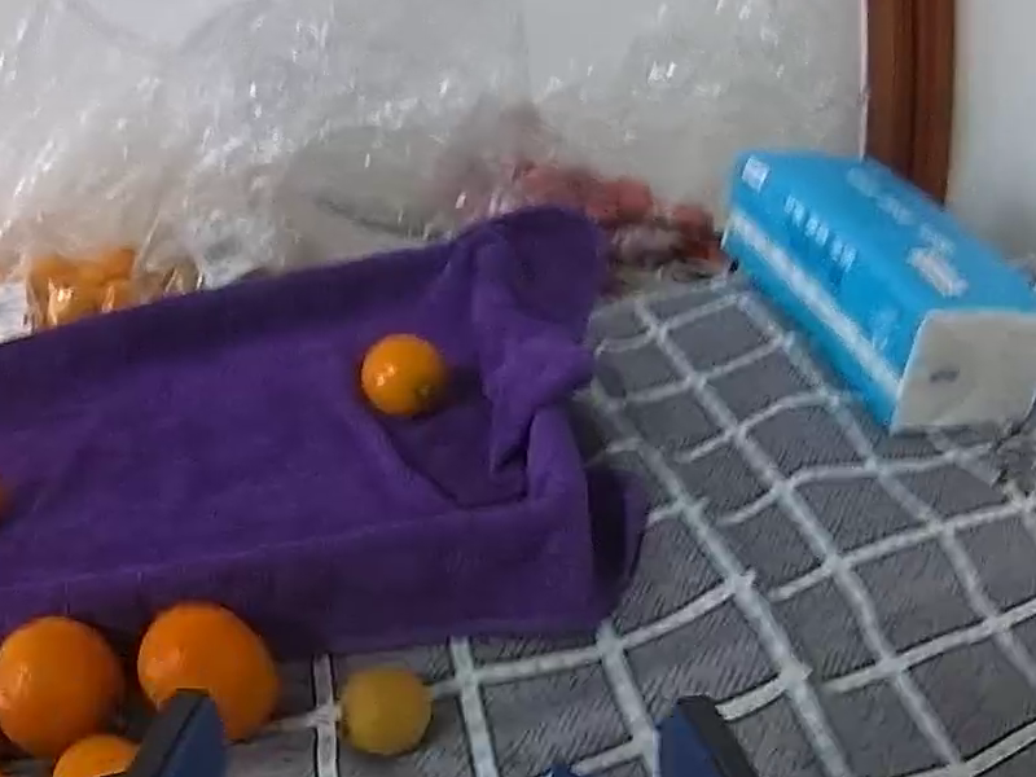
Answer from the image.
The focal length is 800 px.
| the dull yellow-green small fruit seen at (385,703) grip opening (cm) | 2.4 |
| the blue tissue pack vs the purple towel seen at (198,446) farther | purple towel |
